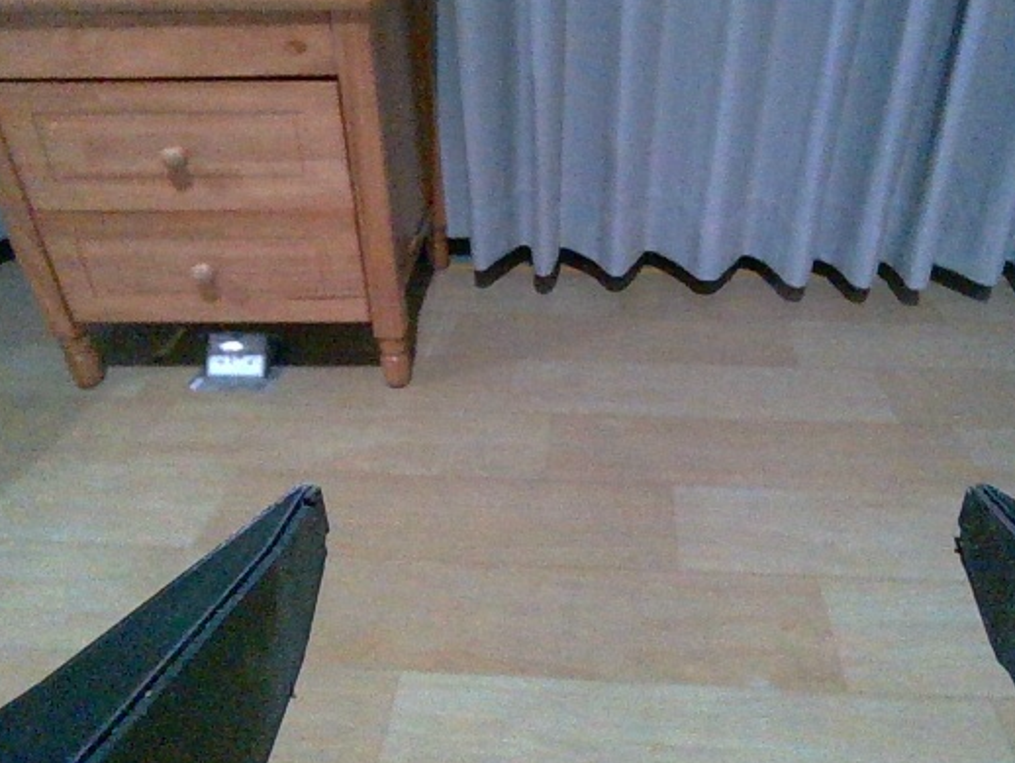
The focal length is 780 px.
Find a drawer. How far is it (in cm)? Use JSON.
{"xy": [93, 144], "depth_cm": 86.3}
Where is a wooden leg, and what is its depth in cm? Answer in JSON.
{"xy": [85, 359], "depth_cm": 100.4}
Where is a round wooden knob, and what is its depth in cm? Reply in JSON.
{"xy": [206, 275], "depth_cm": 92.9}
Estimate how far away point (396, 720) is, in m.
0.646
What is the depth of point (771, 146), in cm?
119.6
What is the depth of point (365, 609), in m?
0.744
